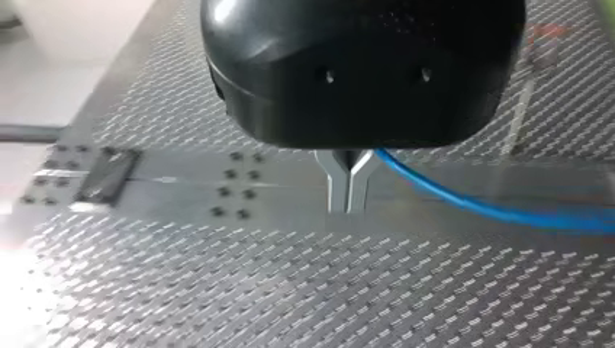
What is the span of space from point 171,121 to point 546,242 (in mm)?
488

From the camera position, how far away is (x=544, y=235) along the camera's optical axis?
0.454 meters

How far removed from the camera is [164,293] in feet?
1.454

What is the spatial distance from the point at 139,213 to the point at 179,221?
0.167 feet

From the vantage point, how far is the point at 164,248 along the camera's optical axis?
18.86 inches

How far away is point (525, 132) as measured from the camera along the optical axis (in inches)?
21.74

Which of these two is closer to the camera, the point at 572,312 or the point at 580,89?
the point at 572,312

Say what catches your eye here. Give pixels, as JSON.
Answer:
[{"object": "blue cable", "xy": [464, 203]}]

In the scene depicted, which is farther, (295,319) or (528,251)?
(528,251)

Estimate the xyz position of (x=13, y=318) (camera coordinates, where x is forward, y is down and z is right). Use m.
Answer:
(0.439, 0.130, -0.298)

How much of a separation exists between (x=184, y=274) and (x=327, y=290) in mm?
148

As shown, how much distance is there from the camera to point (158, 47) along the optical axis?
29.31 inches

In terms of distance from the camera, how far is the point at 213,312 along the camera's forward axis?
426 millimetres

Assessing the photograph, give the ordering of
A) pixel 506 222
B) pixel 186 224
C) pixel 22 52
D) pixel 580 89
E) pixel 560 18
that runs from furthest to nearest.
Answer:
pixel 22 52 → pixel 560 18 → pixel 580 89 → pixel 186 224 → pixel 506 222

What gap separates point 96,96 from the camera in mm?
666

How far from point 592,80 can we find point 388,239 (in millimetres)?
394

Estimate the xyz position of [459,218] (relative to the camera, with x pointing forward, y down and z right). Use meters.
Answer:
(0.475, 0.033, 0.158)

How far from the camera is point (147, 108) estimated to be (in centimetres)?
64.1
